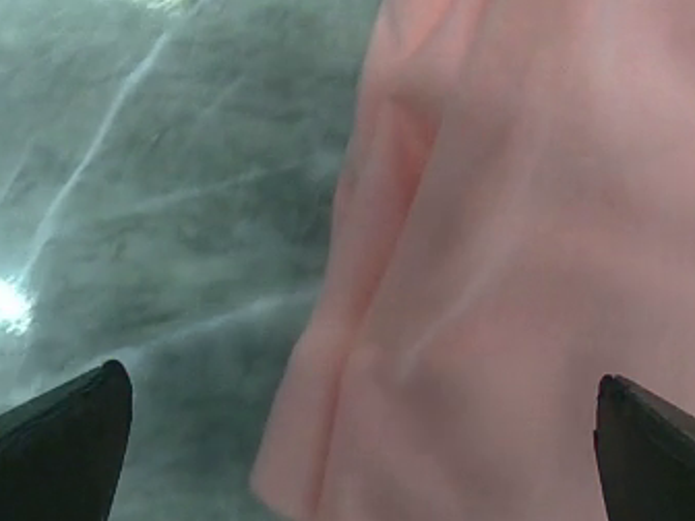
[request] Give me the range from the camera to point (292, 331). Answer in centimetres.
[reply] 18.5
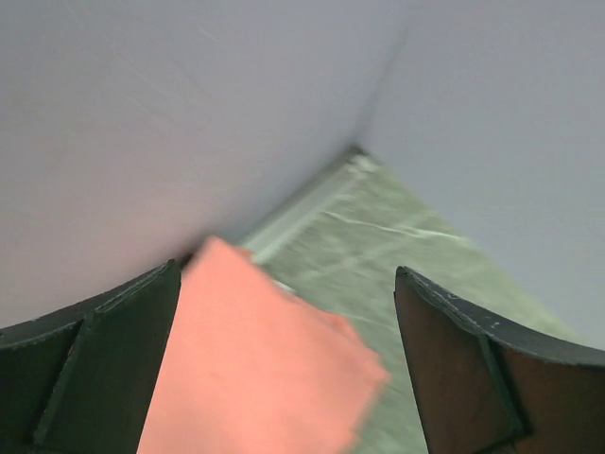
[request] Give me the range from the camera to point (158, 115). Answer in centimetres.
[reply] 25.2
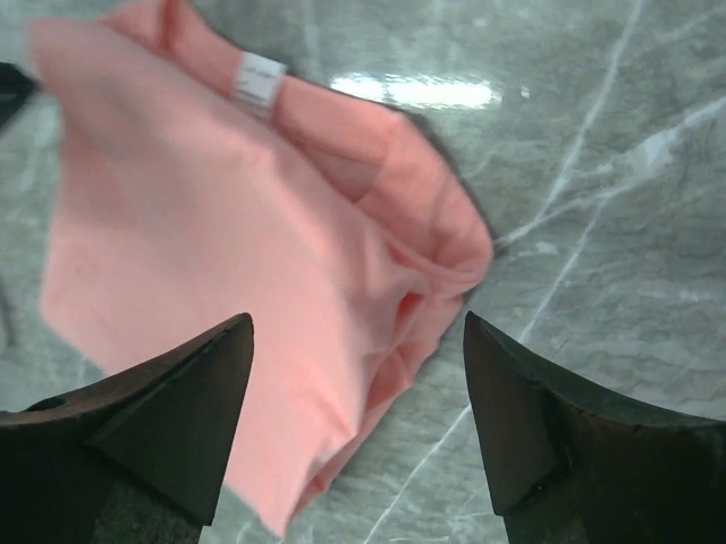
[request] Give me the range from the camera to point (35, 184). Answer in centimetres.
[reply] 34.4
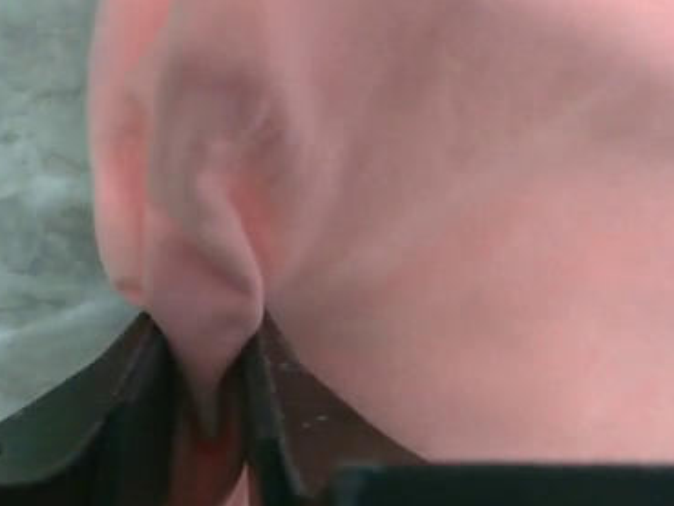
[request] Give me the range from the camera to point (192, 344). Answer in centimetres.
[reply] 13.1
